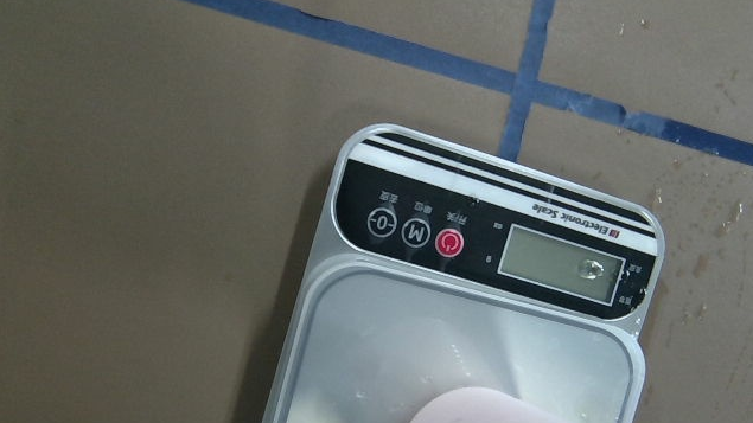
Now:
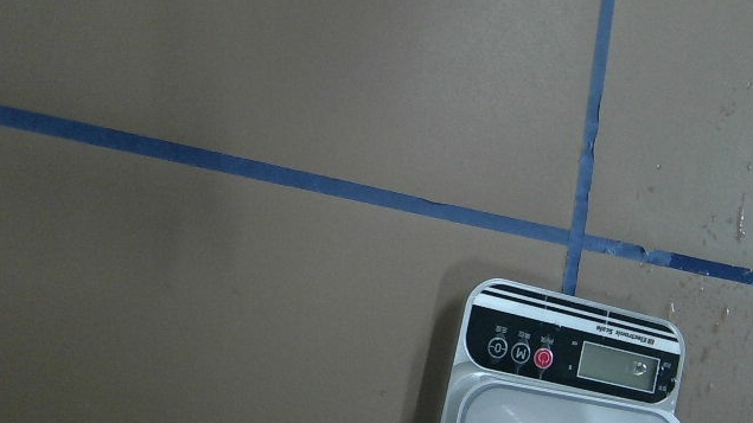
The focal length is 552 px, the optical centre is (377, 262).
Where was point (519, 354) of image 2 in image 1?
[414, 235]
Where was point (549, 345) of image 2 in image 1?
[459, 225]
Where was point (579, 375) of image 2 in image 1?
[501, 270]
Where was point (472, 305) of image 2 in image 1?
[347, 159]
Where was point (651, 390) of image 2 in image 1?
[608, 301]
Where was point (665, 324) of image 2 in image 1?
[639, 210]
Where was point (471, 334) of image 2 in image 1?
[343, 200]
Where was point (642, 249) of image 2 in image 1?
[622, 109]
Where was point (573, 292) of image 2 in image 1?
[512, 159]
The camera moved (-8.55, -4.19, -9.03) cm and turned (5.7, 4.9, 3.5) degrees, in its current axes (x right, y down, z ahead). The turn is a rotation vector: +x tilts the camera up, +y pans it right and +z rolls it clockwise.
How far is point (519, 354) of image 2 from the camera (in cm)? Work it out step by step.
In image 1: (414, 235)
Lens distortion: small
With the camera's turn undone = (414, 235) rotated by (-5.7, -4.9, -3.5) degrees = (367, 289)
Shift in x = 367 - 519 = -152 px
Pixels from centre = 367 - 377 = -10 px
Depth = (focal length * move right - pixels from centre * move ahead) / shift = (552 * (-8.55) - (-10) * (-9.03)) / (-152) = (-4719.6 - 90.3) / (-152) = -4809.9 / (-152) = 31.6 cm
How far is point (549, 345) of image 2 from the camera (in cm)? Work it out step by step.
In image 1: (459, 225)
Lens distortion: small
With the camera's turn undone = (459, 225) rotated by (-5.7, -4.9, -3.5) degrees = (410, 277)
Shift in x = 410 - 549 = -139 px
Pixels from centre = 410 - 377 = 33 px
Depth = (focal length * move right - pixels from centre * move ahead) / shift = (552 * (-8.55) - 33 * (-9.03)) / (-139) = (-4719.6 - (-297.99)) / (-139) = -4421.61 / (-139) = 31.8 cm
